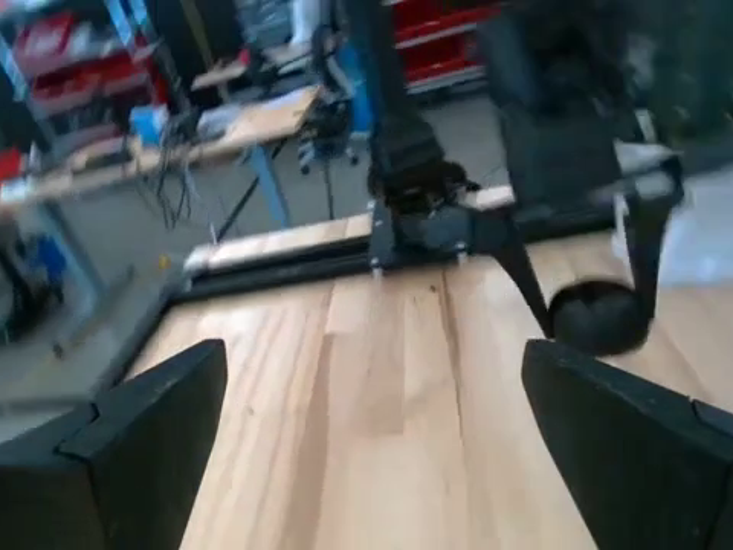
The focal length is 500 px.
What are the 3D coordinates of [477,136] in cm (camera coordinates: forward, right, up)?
(347.2, 75.6, 95.1)

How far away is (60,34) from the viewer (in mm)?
4250

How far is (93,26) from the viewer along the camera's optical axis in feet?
13.994

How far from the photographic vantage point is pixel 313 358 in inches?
21.08

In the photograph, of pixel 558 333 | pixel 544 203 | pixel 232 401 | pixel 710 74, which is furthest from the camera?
pixel 232 401

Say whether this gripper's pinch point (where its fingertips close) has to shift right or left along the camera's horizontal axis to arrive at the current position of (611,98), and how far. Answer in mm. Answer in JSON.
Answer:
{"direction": "right", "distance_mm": 122}

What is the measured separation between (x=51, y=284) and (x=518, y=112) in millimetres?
3414

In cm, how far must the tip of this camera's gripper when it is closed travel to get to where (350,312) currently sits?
48.4

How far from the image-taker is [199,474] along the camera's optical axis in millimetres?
90

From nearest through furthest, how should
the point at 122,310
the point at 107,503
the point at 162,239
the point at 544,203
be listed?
1. the point at 107,503
2. the point at 544,203
3. the point at 122,310
4. the point at 162,239

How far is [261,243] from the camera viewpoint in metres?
0.803

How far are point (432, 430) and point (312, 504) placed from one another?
116 millimetres

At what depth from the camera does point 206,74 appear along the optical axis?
4489 mm

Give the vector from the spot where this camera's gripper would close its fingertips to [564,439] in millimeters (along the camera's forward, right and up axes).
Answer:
(-16, 34, -10)

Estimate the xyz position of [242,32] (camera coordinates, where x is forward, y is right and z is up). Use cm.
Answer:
(432.0, -110.8, 214.5)

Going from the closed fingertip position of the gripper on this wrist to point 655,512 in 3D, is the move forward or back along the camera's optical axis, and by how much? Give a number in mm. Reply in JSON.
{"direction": "back", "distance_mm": 38}

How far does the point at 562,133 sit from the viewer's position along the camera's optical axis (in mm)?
256

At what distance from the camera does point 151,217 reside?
12.525 ft

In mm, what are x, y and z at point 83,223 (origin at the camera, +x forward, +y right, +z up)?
(4046, -2415, 435)

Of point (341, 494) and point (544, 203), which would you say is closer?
point (544, 203)

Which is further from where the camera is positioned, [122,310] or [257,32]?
[257,32]

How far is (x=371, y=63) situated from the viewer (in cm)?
53.3

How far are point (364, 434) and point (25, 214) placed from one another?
333.8cm

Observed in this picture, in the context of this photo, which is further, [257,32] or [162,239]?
[257,32]

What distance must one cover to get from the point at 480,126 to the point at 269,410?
350.3cm

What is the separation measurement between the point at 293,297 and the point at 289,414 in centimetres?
21.3

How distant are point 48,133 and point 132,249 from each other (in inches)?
88.85
